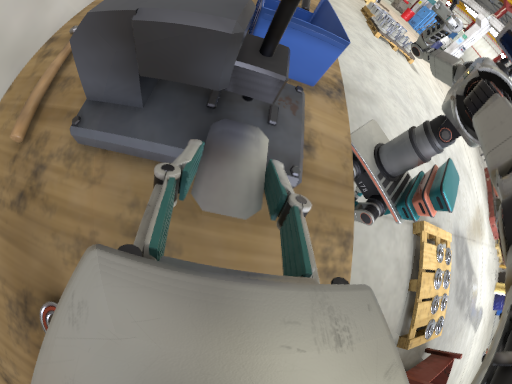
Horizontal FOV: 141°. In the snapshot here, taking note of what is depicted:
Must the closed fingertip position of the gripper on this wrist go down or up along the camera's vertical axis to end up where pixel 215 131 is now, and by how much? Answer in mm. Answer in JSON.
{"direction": "up", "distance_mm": 41}

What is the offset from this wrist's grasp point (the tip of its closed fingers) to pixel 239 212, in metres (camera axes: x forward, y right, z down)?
(-0.003, 0.005, 0.034)

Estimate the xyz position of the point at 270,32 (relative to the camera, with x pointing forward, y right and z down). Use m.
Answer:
(0.138, 0.012, -0.134)

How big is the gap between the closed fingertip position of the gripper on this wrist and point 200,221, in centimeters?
9.4

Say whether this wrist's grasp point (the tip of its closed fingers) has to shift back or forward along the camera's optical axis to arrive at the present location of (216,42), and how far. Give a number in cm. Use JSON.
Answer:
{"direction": "back", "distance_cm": 4.7}

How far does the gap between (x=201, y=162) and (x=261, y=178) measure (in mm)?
55

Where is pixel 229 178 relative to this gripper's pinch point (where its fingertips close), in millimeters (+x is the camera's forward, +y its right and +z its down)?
(6, -4, 6)

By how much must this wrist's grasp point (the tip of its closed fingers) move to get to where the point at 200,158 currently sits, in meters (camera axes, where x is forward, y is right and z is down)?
(0.003, -0.029, -0.011)

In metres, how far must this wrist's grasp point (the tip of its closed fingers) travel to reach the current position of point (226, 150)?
0.03

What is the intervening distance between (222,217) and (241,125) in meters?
0.10

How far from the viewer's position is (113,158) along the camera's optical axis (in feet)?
0.72

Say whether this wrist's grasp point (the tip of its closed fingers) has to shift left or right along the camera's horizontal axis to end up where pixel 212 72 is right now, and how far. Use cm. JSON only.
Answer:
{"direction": "left", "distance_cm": 1.8}

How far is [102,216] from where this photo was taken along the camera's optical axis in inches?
7.84

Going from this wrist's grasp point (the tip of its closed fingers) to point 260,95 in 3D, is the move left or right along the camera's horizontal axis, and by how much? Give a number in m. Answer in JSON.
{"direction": "right", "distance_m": 0.023}

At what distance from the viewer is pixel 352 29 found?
2614 mm

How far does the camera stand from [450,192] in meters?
0.56

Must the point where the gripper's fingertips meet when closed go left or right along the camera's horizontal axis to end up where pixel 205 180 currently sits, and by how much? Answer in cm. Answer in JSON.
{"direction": "left", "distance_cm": 2.4}

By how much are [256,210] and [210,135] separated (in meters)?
0.08

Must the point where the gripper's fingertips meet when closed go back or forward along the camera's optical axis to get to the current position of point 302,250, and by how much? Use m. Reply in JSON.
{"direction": "back", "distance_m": 0.073}

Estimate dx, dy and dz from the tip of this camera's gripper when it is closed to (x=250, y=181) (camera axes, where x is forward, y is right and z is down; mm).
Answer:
(11, 14, 8)
